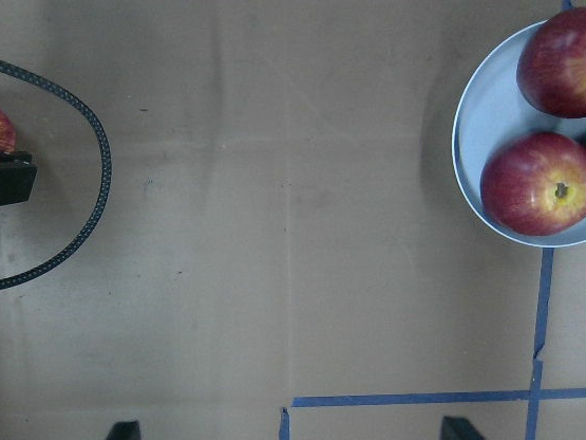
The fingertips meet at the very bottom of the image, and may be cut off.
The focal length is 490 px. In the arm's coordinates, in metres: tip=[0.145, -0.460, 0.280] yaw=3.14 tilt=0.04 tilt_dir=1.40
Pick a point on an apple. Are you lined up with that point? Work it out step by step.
Apple: pixel (534, 179)
Going straight down, the gripper lands at: (268, 277)
Error right in the picture ≈ 0.195 m
Error up in the picture ≈ 0.082 m
Picture right, in the arm's axes = (cos(yaw), sin(yaw)) = (cos(3.14), sin(3.14)) = (-1.000, 0.002)
Picture up, in the arm's axes = (-sin(yaw), cos(yaw)) = (-0.002, -1.000)
Move = error right × picture right + error up × picture up = 0.195 × (-1.000, 0.002) + 0.082 × (-0.002, -1.000) = (-0.195, -0.082) m
New position = tip + move = (0.145, -0.460) + (-0.195, -0.082) = (-0.050, -0.542) m
Length of the move = √((-0.195)² + (-0.082)²) = 0.212 m
Lined up (within 0.02 m)? 0.212 ≥ 0.02, so no
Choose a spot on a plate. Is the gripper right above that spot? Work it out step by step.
Plate: pixel (494, 113)
Going straight down, the gripper lands at: (268, 277)
Error right in the picture ≈ 0.190 m
Error up in the picture ≈ 0.137 m
Picture right, in the arm's axes = (cos(yaw), sin(yaw)) = (cos(3.14), sin(3.14)) = (-1.000, 0.002)
Picture up, in the arm's axes = (-sin(yaw), cos(yaw)) = (-0.002, -1.000)
Move = error right × picture right + error up × picture up = 0.190 × (-1.000, 0.002) + 0.137 × (-0.002, -1.000) = (-0.190, -0.137) m
New position = tip + move = (0.145, -0.460) + (-0.190, -0.137) = (-0.045, -0.597) m
Length of the move = √((-0.190)² + (-0.137)²) = 0.234 m
Lined up (within 0.02 m)? 0.234 ≥ 0.02, so no
